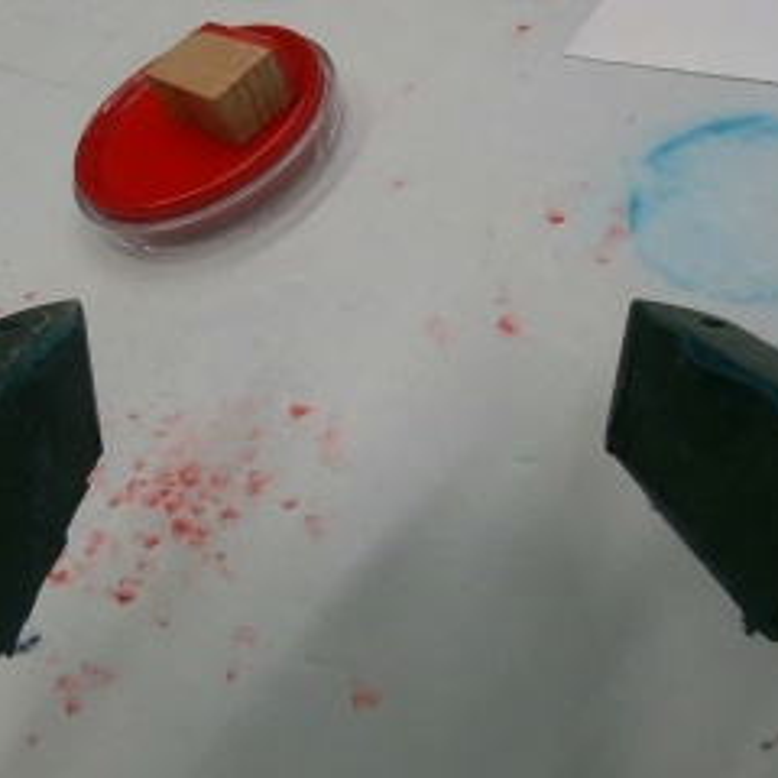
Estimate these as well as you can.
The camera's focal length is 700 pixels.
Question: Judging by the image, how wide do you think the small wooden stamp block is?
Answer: approximately 29 millimeters

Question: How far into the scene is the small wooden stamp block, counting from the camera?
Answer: approximately 170 millimeters

